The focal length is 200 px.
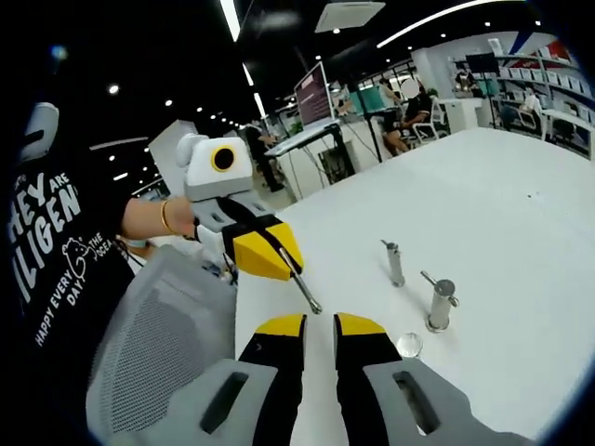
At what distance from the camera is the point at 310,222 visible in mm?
461

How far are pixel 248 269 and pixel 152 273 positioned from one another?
248 millimetres

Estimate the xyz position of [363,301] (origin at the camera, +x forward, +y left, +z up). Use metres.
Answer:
(0.229, -0.067, -0.093)

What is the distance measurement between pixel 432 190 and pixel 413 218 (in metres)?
0.111

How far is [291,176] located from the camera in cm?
201.9

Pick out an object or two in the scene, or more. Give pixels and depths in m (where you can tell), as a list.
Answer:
- thin cross-pin (428, 279): 0.149 m
- cotter pin (301, 282)

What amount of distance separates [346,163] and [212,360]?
904 millimetres

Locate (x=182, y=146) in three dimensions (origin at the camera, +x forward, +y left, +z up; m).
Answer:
(0.171, 0.139, 0.089)

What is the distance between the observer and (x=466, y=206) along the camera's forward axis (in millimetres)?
277

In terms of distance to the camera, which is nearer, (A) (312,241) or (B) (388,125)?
(A) (312,241)

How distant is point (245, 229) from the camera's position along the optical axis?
150 millimetres

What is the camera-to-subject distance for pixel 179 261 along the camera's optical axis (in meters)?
0.314

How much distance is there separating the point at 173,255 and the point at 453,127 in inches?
148.06

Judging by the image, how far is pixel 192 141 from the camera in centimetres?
17.4

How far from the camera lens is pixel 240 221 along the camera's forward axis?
200mm

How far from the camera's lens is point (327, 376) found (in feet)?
0.529

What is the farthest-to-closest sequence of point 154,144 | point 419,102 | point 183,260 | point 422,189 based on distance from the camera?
point 154,144 > point 419,102 > point 422,189 > point 183,260

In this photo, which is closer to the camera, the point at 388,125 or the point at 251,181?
the point at 251,181
